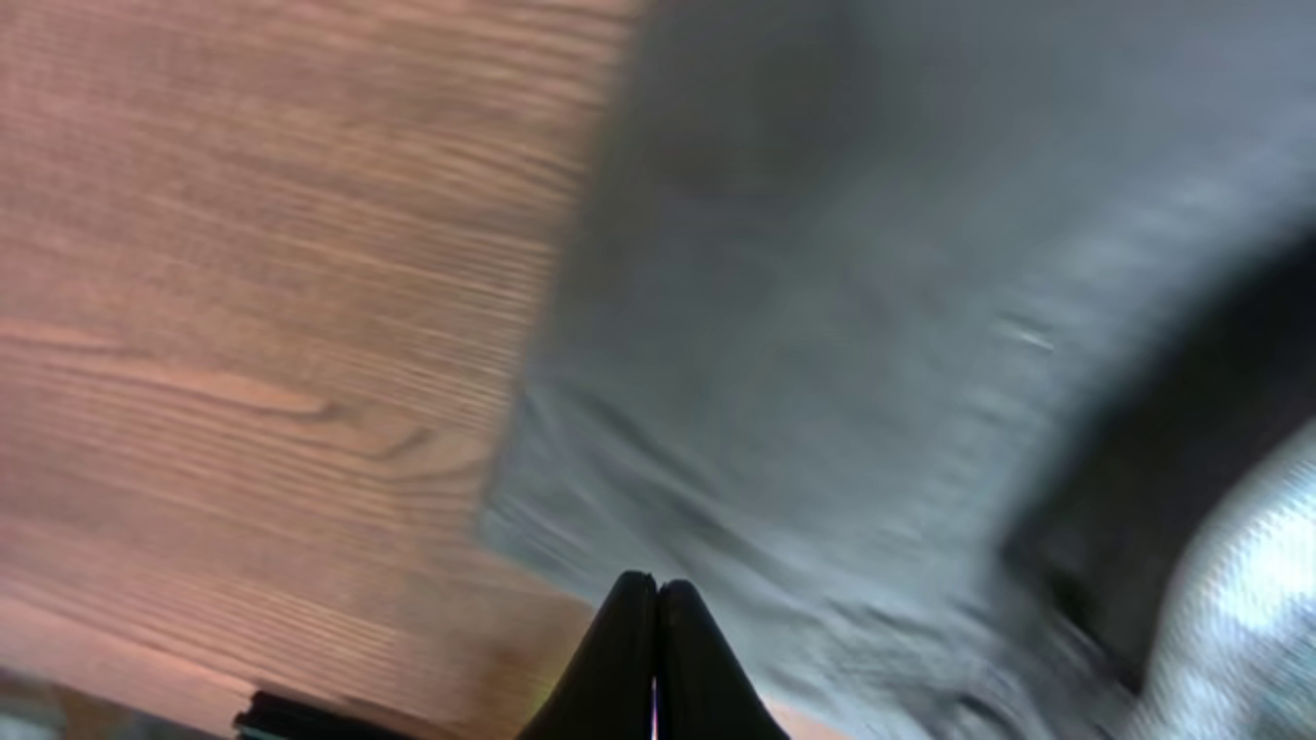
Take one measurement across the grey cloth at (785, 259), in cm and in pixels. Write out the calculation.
Actual span: about 16.7 cm
Endpoints: (590, 189), (1125, 383)
Span in the image = sqrt((1125 - 590)^2 + (383 - 189)^2) = 569 px
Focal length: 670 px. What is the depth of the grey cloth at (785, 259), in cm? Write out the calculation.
Depth = focal length * actual span / span in the image = 670 * 16.7 / 569 = 19.7 cm
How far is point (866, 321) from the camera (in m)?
0.201
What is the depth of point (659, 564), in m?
0.259
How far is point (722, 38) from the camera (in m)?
0.175
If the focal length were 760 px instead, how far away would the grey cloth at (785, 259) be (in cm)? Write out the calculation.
Depth = focal length * actual span / span in the image = 760 * 16.7 / 569 = 22.3 cm
